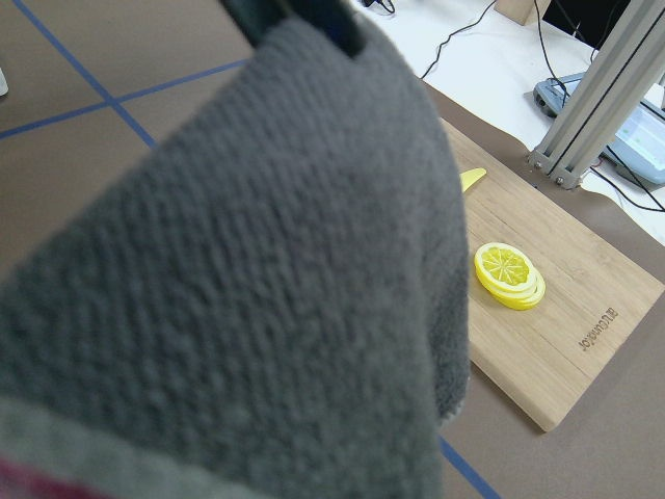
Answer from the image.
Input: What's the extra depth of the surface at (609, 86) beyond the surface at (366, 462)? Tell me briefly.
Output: Relative to the camera, the surface at (609, 86) is deeper than the surface at (366, 462) by 43.6cm.
